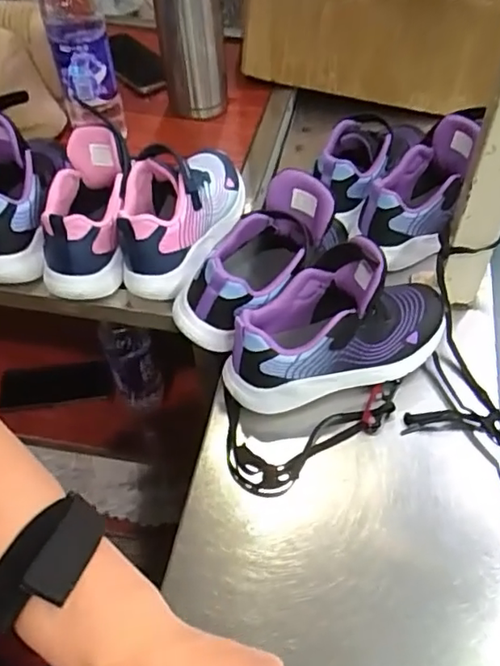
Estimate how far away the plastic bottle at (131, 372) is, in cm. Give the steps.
Edge pixels: (121, 324), (146, 409)
Actual span parallel to the image plane ~ 12.5 cm
Span in the image = sqrt((146 - 121)**2 + (409 - 324)**2) = 89 px
Focal length ~ 590 px
Depth = focal length * actual span / span in the image = 590 * 12.5 / 89 = 82.9 cm
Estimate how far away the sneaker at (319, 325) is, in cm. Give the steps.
Edge pixels: (245, 409), (424, 284)
Actual span parallel to the image plane ~ 19.7 cm
Span in the image = sqrt((424 - 245)**2 + (409 - 284)**2) = 218 px
Depth = focal length * actual span / span in the image = 590 * 19.7 / 218 = 53.3 cm
